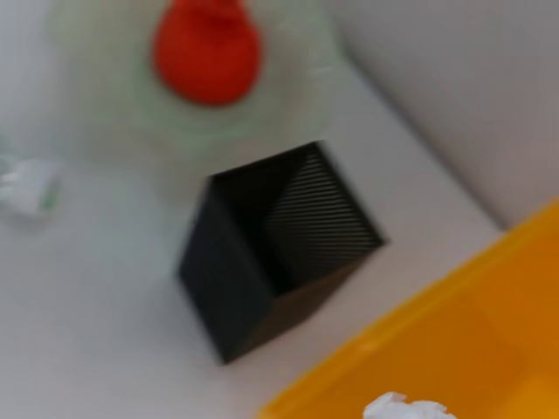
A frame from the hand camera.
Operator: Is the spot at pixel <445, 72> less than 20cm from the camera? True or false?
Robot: False.
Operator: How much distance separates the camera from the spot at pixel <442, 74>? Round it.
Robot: The spot at pixel <442, 74> sits about 43cm away.
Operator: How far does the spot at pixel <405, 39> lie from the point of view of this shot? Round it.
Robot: Its depth is about 44cm.
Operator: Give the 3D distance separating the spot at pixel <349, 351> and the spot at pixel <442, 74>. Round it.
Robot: I get 28cm.
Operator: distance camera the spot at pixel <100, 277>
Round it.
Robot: Somewhere near 33cm.
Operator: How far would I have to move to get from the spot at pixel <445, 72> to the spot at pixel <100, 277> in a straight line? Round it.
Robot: roughly 30cm
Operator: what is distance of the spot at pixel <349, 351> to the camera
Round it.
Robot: 23cm from the camera.
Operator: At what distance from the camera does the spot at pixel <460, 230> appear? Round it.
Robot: I'd say 44cm.
